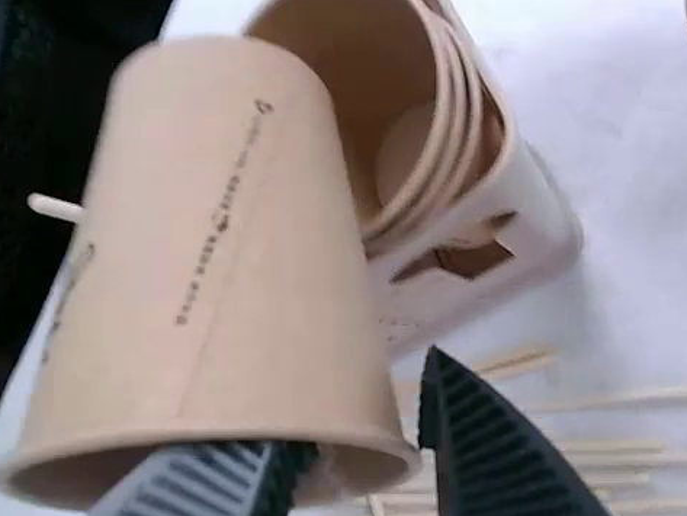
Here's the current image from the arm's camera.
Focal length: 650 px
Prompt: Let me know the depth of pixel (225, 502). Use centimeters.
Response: 9.1

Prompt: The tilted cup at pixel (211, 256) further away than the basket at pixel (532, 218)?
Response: No

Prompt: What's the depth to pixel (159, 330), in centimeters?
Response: 10.4

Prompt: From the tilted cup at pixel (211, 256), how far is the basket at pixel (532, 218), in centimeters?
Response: 15.9

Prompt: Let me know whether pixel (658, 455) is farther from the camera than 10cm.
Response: Yes

